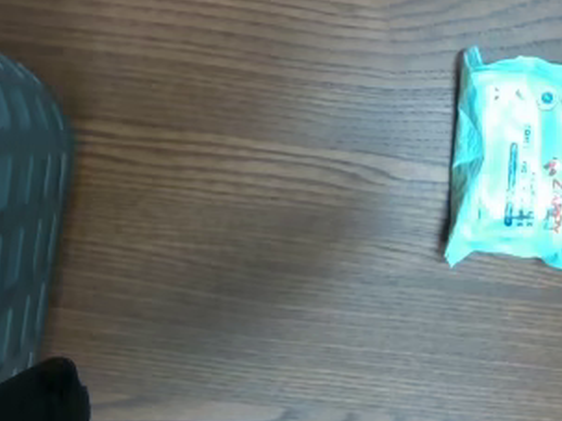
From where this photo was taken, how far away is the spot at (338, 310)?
37.6 centimetres.
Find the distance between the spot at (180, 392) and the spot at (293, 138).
17.0 centimetres.
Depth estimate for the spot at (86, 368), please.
39.1 centimetres.
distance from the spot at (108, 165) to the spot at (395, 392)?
22.3 centimetres.
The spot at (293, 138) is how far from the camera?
36.6 centimetres.
